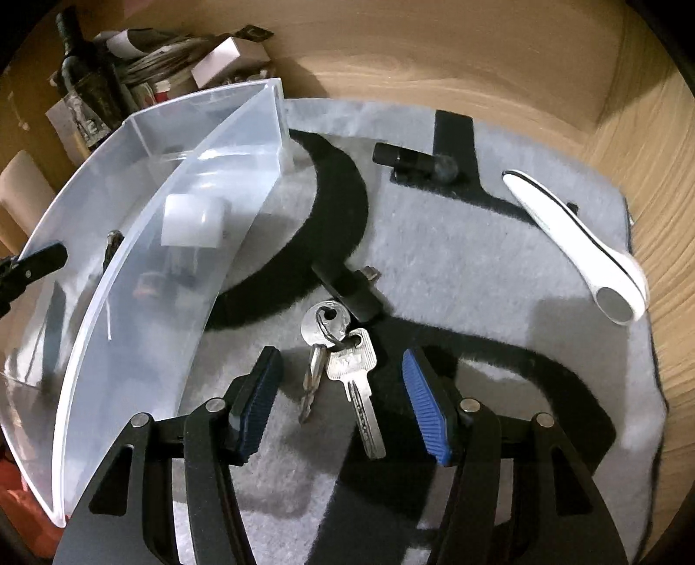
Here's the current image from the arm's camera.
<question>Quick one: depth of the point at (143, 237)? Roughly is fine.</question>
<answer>8 cm</answer>
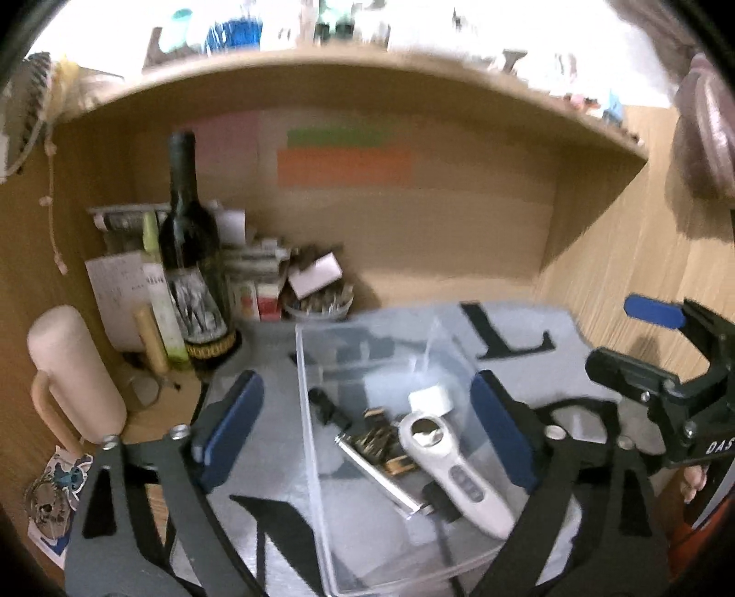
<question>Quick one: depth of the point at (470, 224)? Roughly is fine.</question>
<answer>44 cm</answer>
